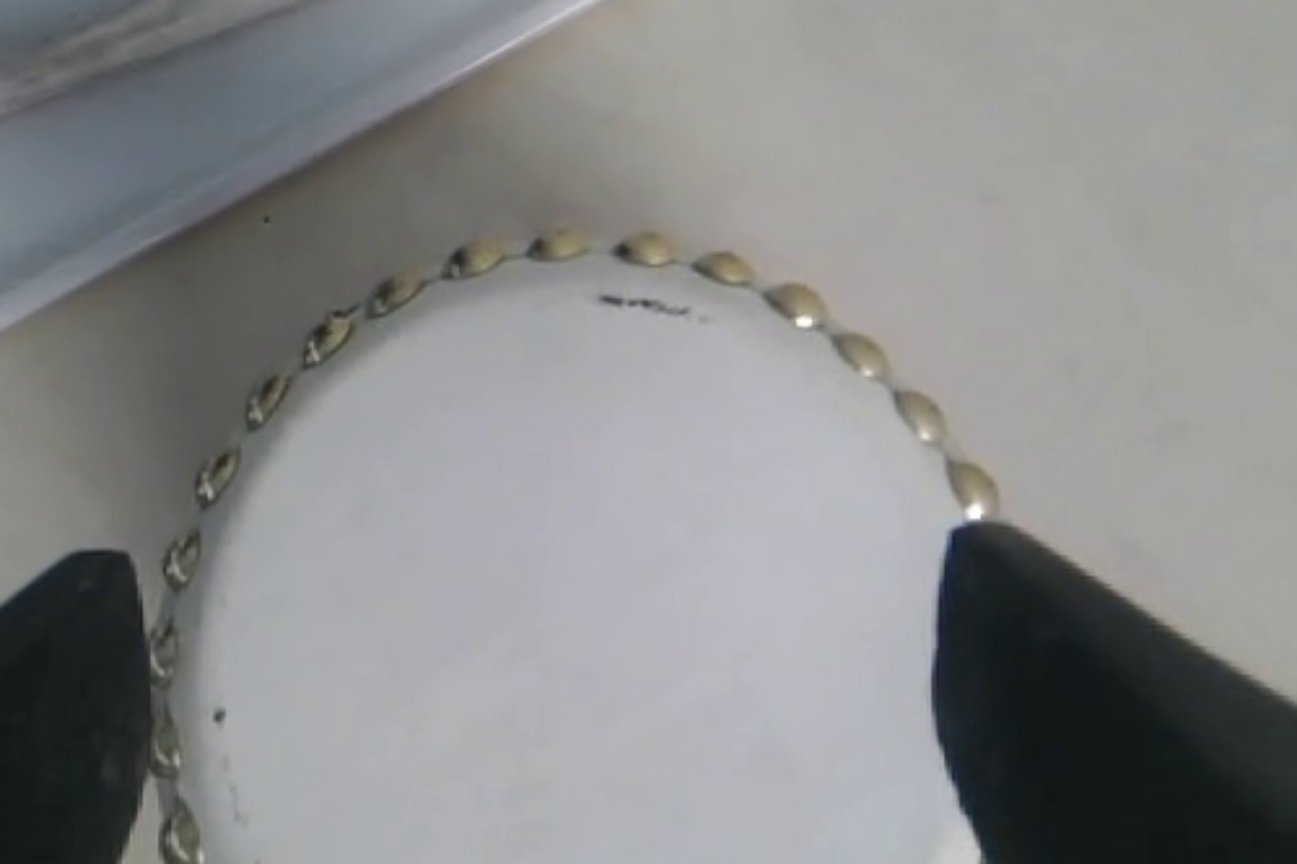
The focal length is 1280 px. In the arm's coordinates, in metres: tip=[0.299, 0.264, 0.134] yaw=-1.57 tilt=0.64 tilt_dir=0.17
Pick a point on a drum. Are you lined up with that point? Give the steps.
Drum: pixel (543, 636)
Going straight down, the gripper lands at: (571, 634)
Gap right in the image ≈ -0.004 m
Gap up in the image ≈ 0.000 m
Image right, in the arm's axes = (cos(yaw), sin(yaw)) = (cos(-1.57), sin(-1.57)) = (0.001, -1.000)
Image up, in the arm's axes = (-sin(yaw), cos(yaw)) = (1.000, 0.001)
Move = gap right × image right + gap up × image up = -0.004 × (0.001, -1.000) + 0.000 × (1.000, 0.001) = (0.000, 0.004) m
Target = tip + move = (0.299, 0.264) + (0.000, 0.004) = (0.299, 0.268) m
Distance to move = √(0.000² + 0.004²) = 0.004 m
Lined up (within 0.02 m)? 0.004 < 0.02, so yes
